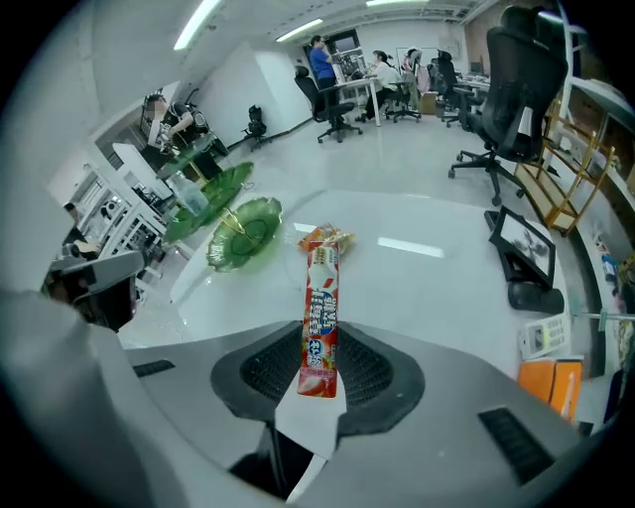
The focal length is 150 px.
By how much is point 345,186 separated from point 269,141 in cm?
364.4

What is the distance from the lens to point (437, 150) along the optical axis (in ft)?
3.681

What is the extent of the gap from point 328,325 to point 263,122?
16.040 feet

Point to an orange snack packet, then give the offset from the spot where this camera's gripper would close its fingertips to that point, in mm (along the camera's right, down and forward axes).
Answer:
(326, 235), offset (19, -78, 175)

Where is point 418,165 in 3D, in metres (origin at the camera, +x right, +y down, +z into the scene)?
(0.839, -0.719, 1.062)

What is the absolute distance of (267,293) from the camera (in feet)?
0.908

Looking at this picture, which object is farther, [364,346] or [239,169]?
[239,169]

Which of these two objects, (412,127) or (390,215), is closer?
(390,215)

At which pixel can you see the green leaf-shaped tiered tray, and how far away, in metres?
(244, 233), 0.383 metres

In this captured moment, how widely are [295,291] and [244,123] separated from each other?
5.212 meters

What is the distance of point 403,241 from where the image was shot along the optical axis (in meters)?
0.253

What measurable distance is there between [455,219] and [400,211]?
0.118 m

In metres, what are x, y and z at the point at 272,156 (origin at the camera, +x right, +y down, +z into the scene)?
(-0.868, -1.665, 2.390)

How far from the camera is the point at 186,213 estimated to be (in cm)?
23.4

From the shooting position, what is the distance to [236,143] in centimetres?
391.0

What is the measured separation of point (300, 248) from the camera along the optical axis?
31.7cm

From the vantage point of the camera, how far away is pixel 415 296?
19.7 cm

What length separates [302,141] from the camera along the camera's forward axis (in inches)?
94.90
